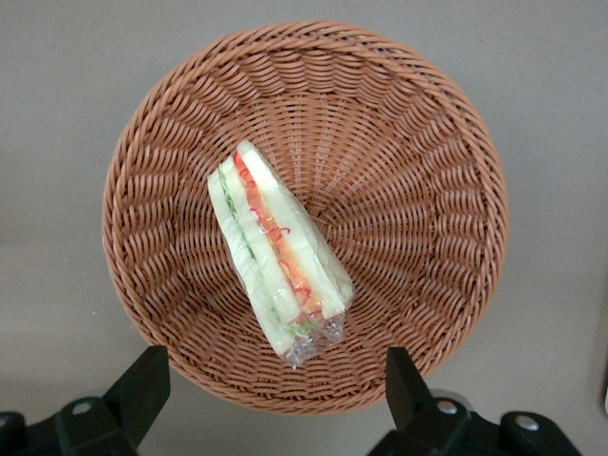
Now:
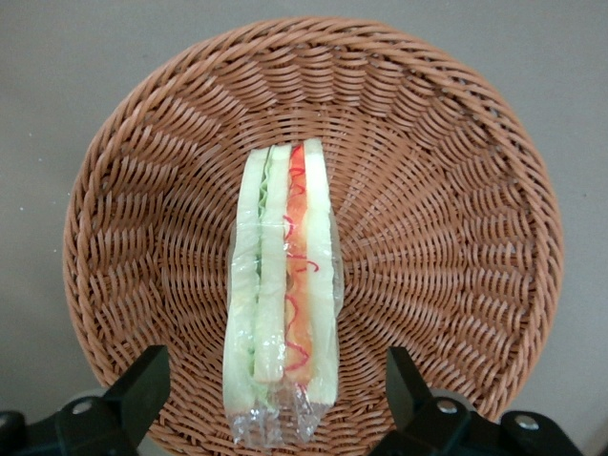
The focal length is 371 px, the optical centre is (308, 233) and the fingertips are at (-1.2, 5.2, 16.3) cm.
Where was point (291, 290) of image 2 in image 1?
[280, 255]
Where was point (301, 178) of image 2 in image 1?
[248, 175]
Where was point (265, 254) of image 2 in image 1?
[250, 241]
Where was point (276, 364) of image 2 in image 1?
[289, 307]
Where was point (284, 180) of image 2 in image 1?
[239, 184]
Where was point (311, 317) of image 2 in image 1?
[299, 263]
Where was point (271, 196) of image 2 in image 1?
[235, 201]
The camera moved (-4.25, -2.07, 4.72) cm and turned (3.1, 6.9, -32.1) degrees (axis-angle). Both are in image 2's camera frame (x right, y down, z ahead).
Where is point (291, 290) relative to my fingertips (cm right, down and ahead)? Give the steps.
Match in image 1: (280, 255)
Lens distortion: small
Corrected for the turn = (280, 255) rotated by (-3.1, -6.9, 32.1) degrees = (223, 244)
Disparity in x = 223 − 291 = -68 px
Pixels from centre = 223 − 308 = -85 px
Depth = (focal length × move right − pixels from centre × move ahead) ÷ disparity = (371 × (-4.25) − (-85) × 4.72) ÷ (-68) = (-1576.75 − (-401.2)) ÷ (-68) = -1175.55 ÷ (-68) = 17.3 cm
Right of the camera = (x − centre x) × depth ÷ focal length = (291 − 308) × 17.3 ÷ 371 = -0.8 cm
Down from the camera = (y − centre y) × depth ÷ focal length = (290 − 233) × 17.3 ÷ 371 = 2.7 cm
Offset = (right, down, depth) − fingertips = (-0.8, 2.7, 17.3) − (-1.2, 5.2, 16.3) = (0.4, -2.5, 1.0) cm
Between the fingers? no
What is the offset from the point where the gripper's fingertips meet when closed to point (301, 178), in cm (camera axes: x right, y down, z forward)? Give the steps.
Match in image 1: (248, 175)
Lens distortion: small
Corrected for the turn = (248, 175) rotated by (-3.1, -6.9, 32.1) degrees = (240, 158)
Disparity in x = 240 − 301 = -61 px
Pixels from centre = 240 − 308 = -68 px
Depth = (focal length × move right − pixels from centre × move ahead) ÷ disparity = (371 × (-4.25) − (-68) × 4.72) ÷ (-61) = (-1576.75 − (-320.96)) ÷ (-61) = -1255.79 ÷ (-61) = 20.6 cm
Right of the camera = (x − centre x) × depth ÷ focal length = (301 − 308) × 20.6 ÷ 371 = -0.4 cm
Down from the camera = (y − centre y) × depth ÷ focal length = (178 − 233) × 20.6 ÷ 371 = -3.1 cm
Offset = (right, down, depth) − fingertips = (-0.4, -3.1, 20.6) − (-1.2, 5.2, 16.3) = (0.8, -8.3, 4.3) cm
Between the fingers? no
